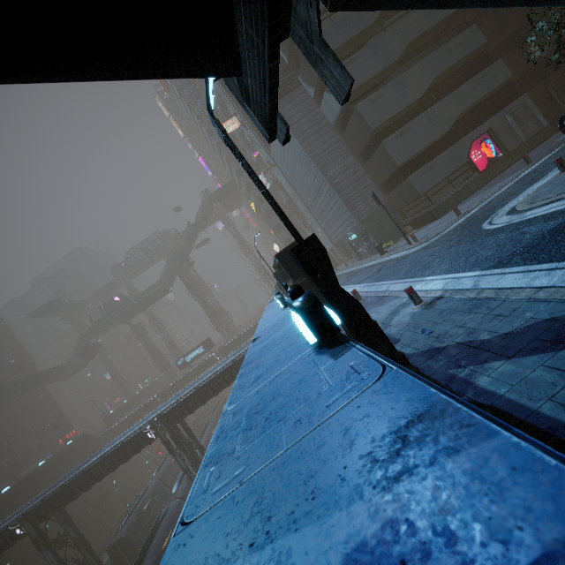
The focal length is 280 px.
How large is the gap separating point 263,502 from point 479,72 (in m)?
27.7

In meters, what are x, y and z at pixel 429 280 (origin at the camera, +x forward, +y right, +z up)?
(8.94, 4.65, 0.07)

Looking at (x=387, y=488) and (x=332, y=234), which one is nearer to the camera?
(x=387, y=488)

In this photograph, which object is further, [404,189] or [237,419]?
[404,189]

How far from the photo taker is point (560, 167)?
976 centimetres

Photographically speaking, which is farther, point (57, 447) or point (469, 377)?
point (57, 447)

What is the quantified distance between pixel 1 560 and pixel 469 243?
53.8 meters

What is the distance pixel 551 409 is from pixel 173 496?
4223cm

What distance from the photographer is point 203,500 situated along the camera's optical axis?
126 cm

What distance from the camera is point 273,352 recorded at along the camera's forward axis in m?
3.32

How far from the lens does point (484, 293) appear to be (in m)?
5.81

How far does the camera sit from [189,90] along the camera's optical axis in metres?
44.9

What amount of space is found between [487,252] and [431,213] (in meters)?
12.9

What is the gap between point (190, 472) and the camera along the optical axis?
2503 cm

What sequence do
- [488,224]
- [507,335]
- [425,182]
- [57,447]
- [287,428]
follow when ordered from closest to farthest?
[287,428]
[507,335]
[488,224]
[425,182]
[57,447]

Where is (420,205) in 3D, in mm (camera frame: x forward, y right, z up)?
(20625, 10087, 5640)

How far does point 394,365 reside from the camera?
125cm

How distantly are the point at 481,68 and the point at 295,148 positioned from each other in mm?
14823

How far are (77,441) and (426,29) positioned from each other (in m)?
70.2

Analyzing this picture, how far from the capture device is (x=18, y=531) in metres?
24.0

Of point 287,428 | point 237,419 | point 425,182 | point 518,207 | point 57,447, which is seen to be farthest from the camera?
point 57,447

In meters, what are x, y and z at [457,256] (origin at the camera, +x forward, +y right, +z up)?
(9.26, 5.74, 0.85)

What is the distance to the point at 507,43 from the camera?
21.7 metres
